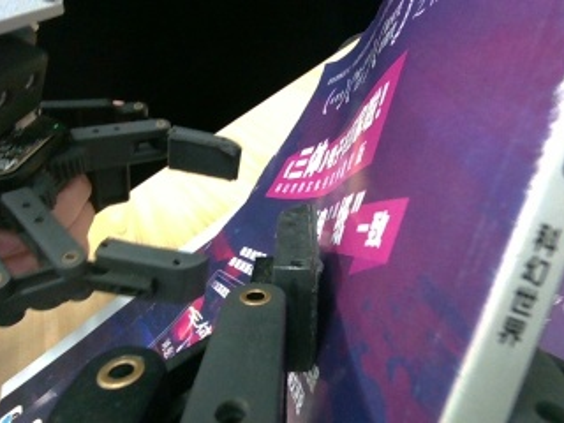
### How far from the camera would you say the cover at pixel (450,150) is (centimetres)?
5.6

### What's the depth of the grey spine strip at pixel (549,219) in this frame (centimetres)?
3.9

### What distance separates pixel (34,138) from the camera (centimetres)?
18.1

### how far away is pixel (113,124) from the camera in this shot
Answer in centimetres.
20.6

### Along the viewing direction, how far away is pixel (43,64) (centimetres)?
17.7

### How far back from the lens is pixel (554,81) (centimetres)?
4.1

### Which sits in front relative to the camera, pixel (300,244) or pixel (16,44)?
pixel (300,244)

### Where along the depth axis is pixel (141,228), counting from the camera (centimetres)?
32.2

